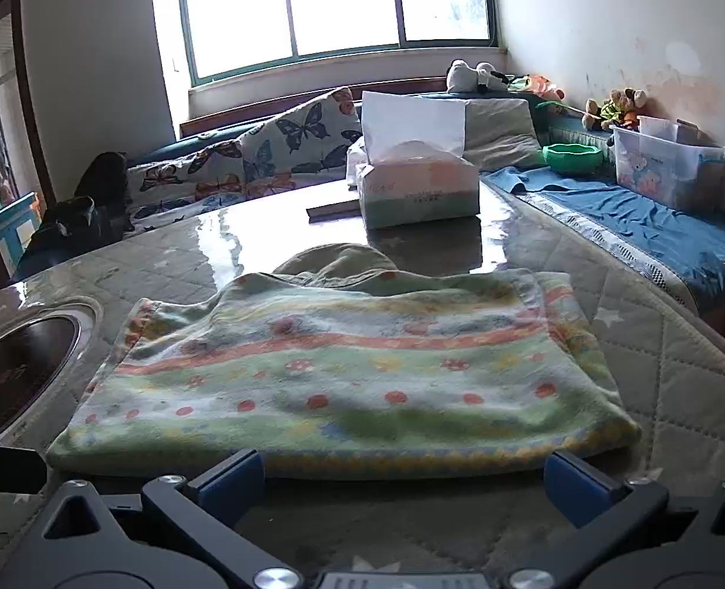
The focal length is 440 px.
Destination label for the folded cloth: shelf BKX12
Is the blue cover located at <638, 224> nearer the camera than the spot at <152, 226> is? Yes or no? yes
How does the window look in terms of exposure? Overexposed and washed out to white
At what distance from the camera does the spot at <587, 530> appear? No need to be exact. The spot at <587, 530> has a depth from the camera of 60 millimeters.
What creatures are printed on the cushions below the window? Butterflies
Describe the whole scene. A colourful folded cloth or garment lies on a table with a shiny grey covering, in front of two dark gripper arms. A tissue box stands farther back on the table. Behind it are seats with cushions, a blue cover, a green bowl, a clear plastic bin and some soft toys near a bright window.
Which object has the greater depth, the spot at <438, 490> or the spot at <207, 66>? Depth comparison of the spot at <438, 490> and the spot at <207, 66>: the farther is the spot at <207, 66>.
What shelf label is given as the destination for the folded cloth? BKX12
